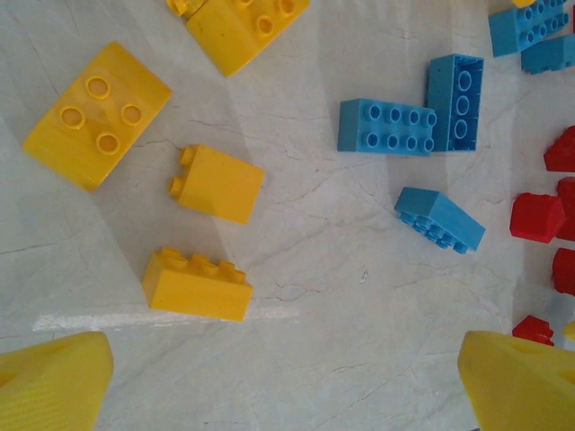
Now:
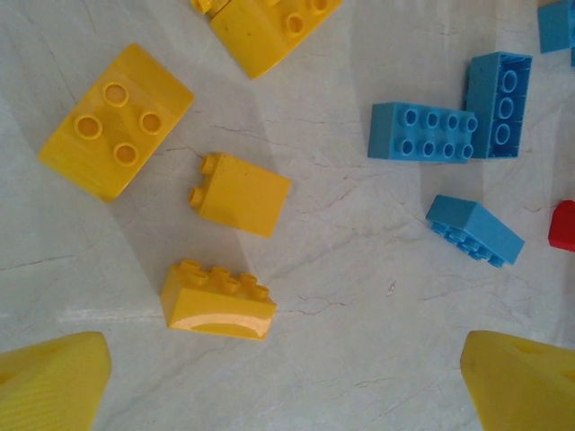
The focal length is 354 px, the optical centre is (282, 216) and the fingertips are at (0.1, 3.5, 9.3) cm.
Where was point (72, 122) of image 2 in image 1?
[56, 113]
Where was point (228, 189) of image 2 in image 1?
[206, 178]
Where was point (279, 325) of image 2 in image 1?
[258, 311]
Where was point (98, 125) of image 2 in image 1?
[81, 115]
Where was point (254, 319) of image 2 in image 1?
[233, 301]
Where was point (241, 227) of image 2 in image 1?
[218, 215]
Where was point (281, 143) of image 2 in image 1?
[255, 136]
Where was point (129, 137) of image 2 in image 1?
[111, 127]
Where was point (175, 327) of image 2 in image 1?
[157, 308]
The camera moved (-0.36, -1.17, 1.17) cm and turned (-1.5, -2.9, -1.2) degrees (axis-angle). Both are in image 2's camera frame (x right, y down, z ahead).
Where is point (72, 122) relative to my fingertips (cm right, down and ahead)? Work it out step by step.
Same point in image 1: (56, 113)
Lens distortion: small, but the shift is too small to rely on once the turn is undone
Depth ≈ 13.0 cm
Right of the camera = (x − centre x) × depth ÷ focal length = (72 − 282) × 13.0 ÷ 354 = -7.7 cm
Down from the camera = (y − centre y) × depth ÷ focal length = (122 − 216) × 13.0 ÷ 354 = -3.5 cm
Offset = (right, down, depth) − fingertips = (-7.7, -3.5, 13.0) − (0.1, 3.5, 9.3) = (-7.8, -7.0, 3.7) cm
Between the fingers? no
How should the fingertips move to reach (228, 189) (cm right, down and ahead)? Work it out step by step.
Same point in image 1: (206, 178)
Lens distortion: small
With the camera's turn undone = (206, 178) rotated by (1.5, 2.9, 1.2) degrees = (225, 168)
Parallax in y = 168 − 189 = -21 px
Pixels from centre = 168 − 216 = -48 px
Depth = (focal length × move down − pixels from centre × move ahead) ÷ parallax = (354 × (-1.17) − (-48) × 1.17) ÷ (-21) = (-414.18 − (-56.16)) ÷ (-21) = -358.02 ÷ (-21) = 17.0 cm
Right of the camera = (x − centre x) × depth ÷ focal length = (228 − 282) × 17.0 ÷ 354 = -2.6 cm
Down from the camera = (y − centre y) × depth ÷ focal length = (189 − 216) × 17.0 ÷ 354 = -1.3 cm
Offset = (right, down, depth) − fingertips = (-2.6, -1.3, 17.0) − (0.1, 3.5, 9.3) = (-2.7, -4.8, 7.7) cm
Between the fingers? no
